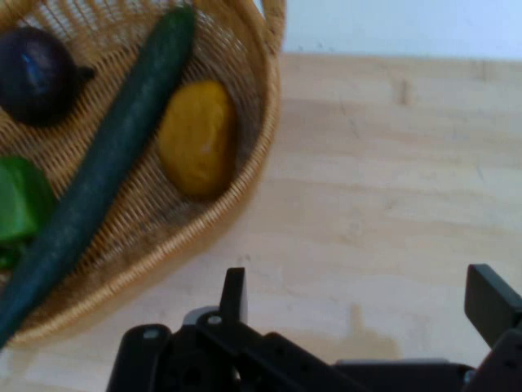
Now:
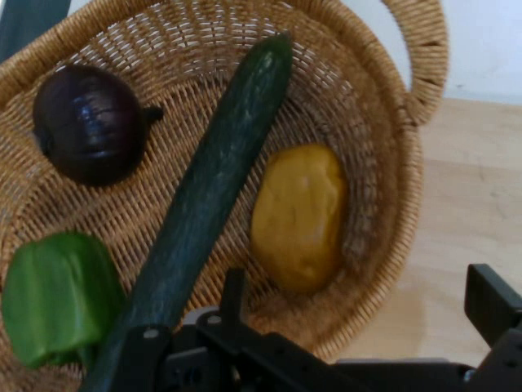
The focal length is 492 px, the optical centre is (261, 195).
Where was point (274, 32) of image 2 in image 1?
[183, 6]
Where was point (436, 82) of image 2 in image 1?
[280, 15]
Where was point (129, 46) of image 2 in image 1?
[67, 20]
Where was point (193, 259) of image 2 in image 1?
[113, 169]
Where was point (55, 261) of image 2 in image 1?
[0, 173]
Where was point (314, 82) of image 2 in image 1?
[216, 44]
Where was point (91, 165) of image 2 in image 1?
[32, 100]
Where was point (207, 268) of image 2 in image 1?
[130, 191]
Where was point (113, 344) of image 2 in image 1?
[46, 231]
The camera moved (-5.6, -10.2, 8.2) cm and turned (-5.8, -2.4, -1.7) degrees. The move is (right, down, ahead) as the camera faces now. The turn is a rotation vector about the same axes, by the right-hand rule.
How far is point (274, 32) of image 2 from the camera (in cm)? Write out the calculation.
Match in image 1: (183, 6)
Lens distortion: small
Without the rotation = (183, 6) rotated by (5.8, 2.4, 1.7) degrees = (208, -54)
Disparity in y = -54 - 32 = -86 px
Pixels from centre = -54 - 195 = -249 px
Depth = (focal length * move down - pixels from centre * move ahead) / disparity = (492 * (-10.2) - (-249) * 8.2) / (-86) = (-5018.4 - (-2041.8)) / (-86) = -2976.6 / (-86) = 34.6 cm
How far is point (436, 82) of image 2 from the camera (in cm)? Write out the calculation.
Match in image 1: (280, 15)
Lens distortion: small
Without the rotation = (280, 15) rotated by (5.8, 2.4, 1.7) degrees = (308, -43)
Disparity in x = 308 - 436 = -128 px
Pixels from centre = 308 - 261 = 47 px
Depth = (focal length * move right - pixels from centre * move ahead) / disparity = (492 * (-5.6) - 47 * 8.2) / (-128) = (-2755.2 - 385.4) / (-128) = -3140.6 / (-128) = 24.5 cm
